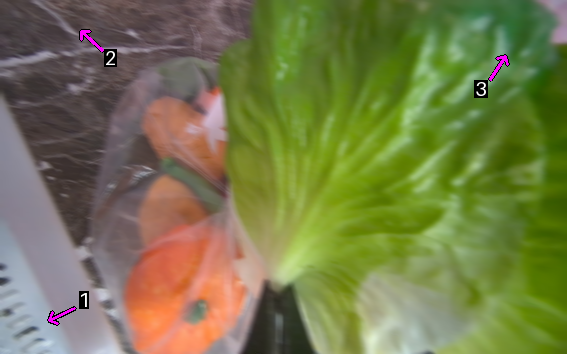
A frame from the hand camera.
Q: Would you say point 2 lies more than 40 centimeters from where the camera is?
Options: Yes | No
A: No
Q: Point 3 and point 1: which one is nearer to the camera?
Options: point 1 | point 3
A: point 3
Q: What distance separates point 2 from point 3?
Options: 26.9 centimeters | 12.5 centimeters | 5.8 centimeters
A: 26.9 centimeters
